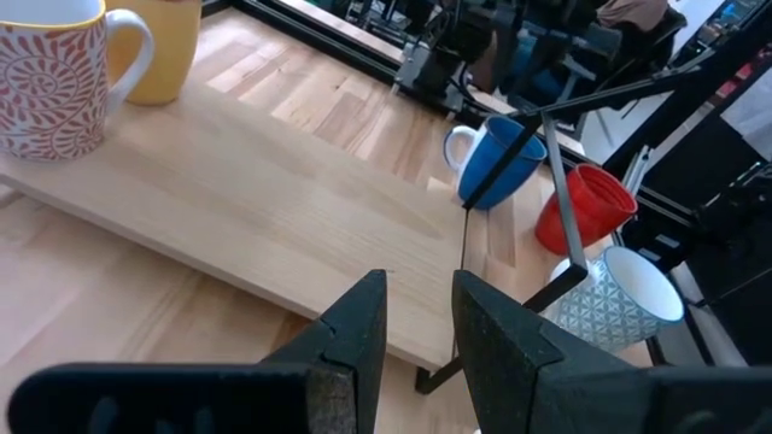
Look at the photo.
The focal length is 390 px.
In a depth image where larger numbers mean farther from the camera, which would have the larger value, the red-and-white patterned mug at 57,98 or the blue mug at 499,130?
The blue mug.
If a cover slid in from the right edge of the image, would the red-and-white patterned mug at 57,98 be hidden before or after the blue mug at 499,130?
After.
For a person standing where the camera is and facing the same way, which hand, left or right, is nearer to the white handle at 122,18?
Left.
Does reaching the red-and-white patterned mug at 57,98 with the camera take a longer move than reaching the blue mug at 499,130?
No.
If a waterline drawn on the image rose steadily from its bottom edge, which of the blue mug at 499,130 or the white handle at 122,18 would it reach last?
The white handle.
I want a half-size crop that includes the white handle at 122,18. Which half do I discard, left or right?
Right.
